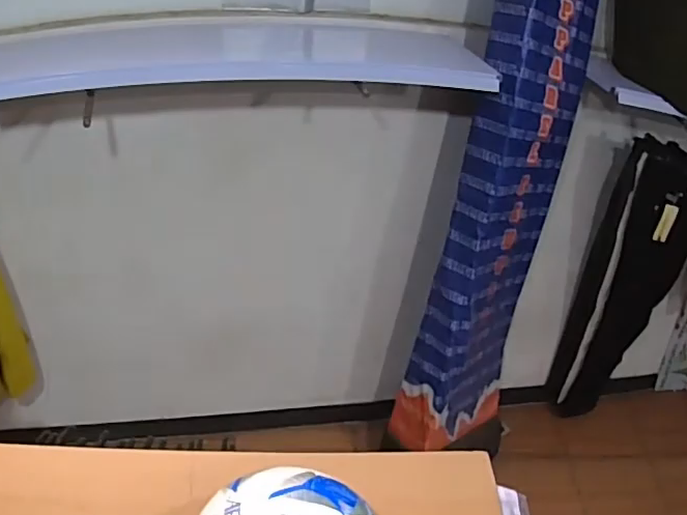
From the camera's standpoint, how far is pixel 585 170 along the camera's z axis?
6.355ft

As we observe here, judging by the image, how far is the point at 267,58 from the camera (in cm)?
152.1

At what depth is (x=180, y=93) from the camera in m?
1.54

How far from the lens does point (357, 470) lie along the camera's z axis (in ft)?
2.46

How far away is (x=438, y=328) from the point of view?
1691 millimetres

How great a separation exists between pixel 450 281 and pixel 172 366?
865 mm

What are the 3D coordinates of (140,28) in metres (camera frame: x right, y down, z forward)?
(-0.441, -0.561, 1.400)

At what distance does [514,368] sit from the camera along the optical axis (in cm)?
210.0

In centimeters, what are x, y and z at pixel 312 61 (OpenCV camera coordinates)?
(-5.3, -50.0, 158.5)

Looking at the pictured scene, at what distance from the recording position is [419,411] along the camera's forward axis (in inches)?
68.23

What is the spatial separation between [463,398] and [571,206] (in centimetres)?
69.5

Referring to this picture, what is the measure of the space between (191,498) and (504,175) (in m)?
1.14

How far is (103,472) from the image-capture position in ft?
2.24

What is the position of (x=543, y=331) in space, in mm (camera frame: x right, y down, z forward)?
(686, 217, 2071)

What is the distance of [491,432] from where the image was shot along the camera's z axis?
204.6cm

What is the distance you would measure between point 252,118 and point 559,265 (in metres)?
1.04
